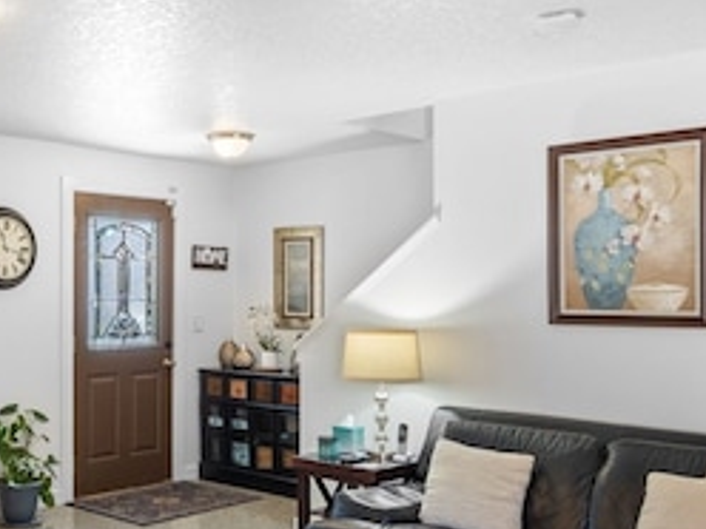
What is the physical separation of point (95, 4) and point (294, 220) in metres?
3.90

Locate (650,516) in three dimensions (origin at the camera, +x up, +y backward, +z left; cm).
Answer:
(-92, -358, -104)

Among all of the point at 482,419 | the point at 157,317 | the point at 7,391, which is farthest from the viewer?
the point at 157,317

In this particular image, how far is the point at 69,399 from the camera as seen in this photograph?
5970mm

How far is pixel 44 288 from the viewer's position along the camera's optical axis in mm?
5829

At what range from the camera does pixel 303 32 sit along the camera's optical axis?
3689 mm

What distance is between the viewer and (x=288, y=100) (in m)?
4.89

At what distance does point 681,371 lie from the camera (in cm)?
433

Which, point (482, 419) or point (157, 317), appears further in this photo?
point (157, 317)

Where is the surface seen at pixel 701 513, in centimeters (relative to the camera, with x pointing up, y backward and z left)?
(-87, -348, -117)

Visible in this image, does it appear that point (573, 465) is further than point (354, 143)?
No

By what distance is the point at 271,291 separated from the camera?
7098 millimetres

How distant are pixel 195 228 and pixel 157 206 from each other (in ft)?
1.32

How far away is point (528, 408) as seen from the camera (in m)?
4.74

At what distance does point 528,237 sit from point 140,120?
2.24 meters

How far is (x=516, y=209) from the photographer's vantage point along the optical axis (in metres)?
4.79

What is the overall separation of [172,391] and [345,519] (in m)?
2.97

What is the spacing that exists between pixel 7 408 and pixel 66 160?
5.73 ft

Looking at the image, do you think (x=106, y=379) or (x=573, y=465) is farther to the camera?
(x=106, y=379)

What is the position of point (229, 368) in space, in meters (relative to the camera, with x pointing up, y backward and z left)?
(-0.80, -6.91, 0.96)

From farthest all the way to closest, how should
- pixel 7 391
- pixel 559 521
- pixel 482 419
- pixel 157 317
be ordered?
pixel 157 317
pixel 7 391
pixel 482 419
pixel 559 521

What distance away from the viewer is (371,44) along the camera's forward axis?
12.8ft

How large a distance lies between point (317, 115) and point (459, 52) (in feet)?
4.41
